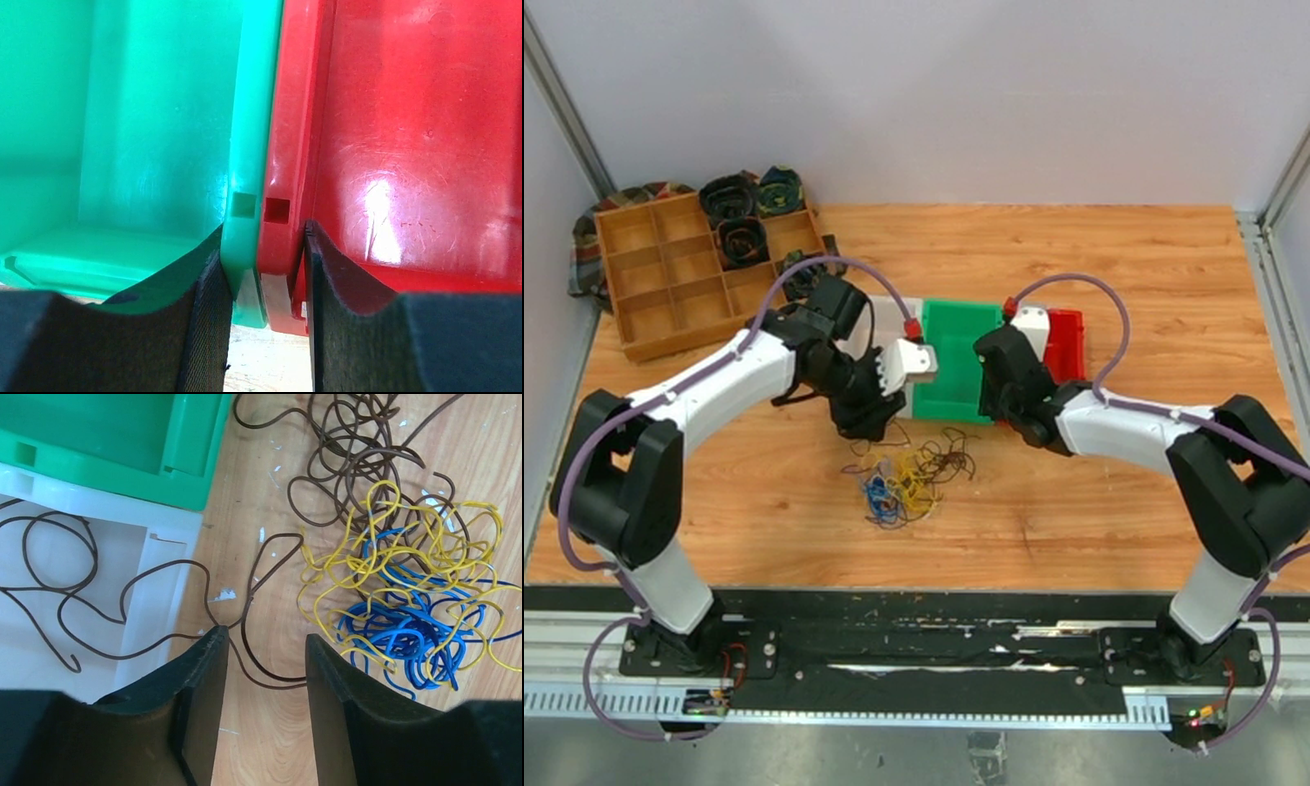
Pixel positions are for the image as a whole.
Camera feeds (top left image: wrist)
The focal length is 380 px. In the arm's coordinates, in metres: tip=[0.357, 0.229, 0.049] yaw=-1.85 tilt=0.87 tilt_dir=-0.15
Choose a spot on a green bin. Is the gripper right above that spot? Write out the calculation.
Green bin: at (156, 105)
Going straight down, the gripper lands at: (272, 230)
Error right in the image ≈ -0.065 m
Error up in the image ≈ 0.057 m
Image right, in the arm's axes = (cos(yaw), sin(yaw)) = (cos(-1.85), sin(-1.85)) = (-0.276, -0.961)
Image up, in the arm's axes = (-sin(yaw), cos(yaw)) = (0.961, -0.276)
Move = error right × image right + error up × image up = -0.065 × (-0.276, -0.961) + 0.057 × (0.961, -0.276) = (0.073, 0.047) m
Target = tip + move = (0.357, 0.229) + (0.073, 0.047) = (0.430, 0.276) m
Distance to move = √(0.073² + 0.047²) = 0.087 m
Lined up (within 0.02 m)? 0.087 ≥ 0.02, so no
